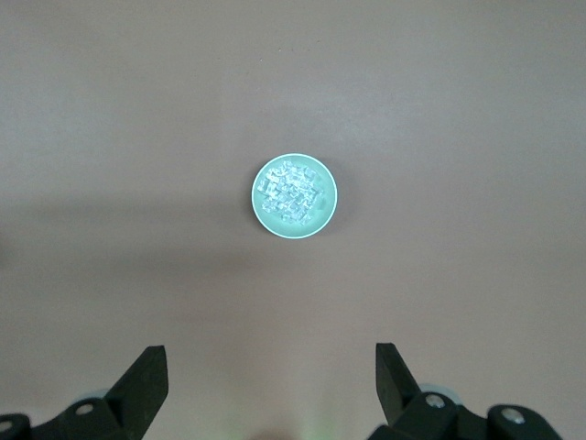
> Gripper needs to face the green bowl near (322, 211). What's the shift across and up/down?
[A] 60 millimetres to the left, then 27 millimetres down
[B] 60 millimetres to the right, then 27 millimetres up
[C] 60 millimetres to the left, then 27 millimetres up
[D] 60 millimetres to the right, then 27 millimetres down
B
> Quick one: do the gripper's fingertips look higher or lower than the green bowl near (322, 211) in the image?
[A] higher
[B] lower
B
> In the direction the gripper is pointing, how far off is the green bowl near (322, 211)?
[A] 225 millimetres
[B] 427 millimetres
B
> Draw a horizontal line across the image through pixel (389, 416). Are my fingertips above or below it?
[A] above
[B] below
A
